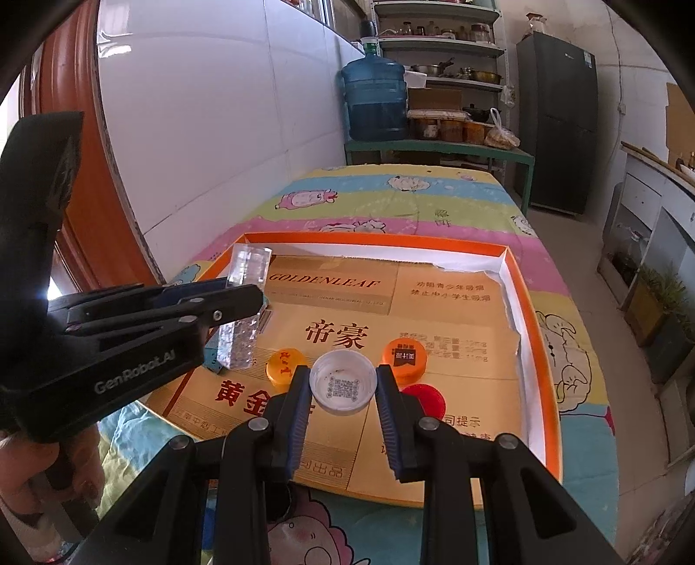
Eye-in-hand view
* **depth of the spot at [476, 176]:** 522 mm
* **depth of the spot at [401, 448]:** 69 mm
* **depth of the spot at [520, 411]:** 136 mm
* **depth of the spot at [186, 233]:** 342 mm
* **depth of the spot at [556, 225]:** 1382 mm
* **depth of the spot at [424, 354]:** 166 mm
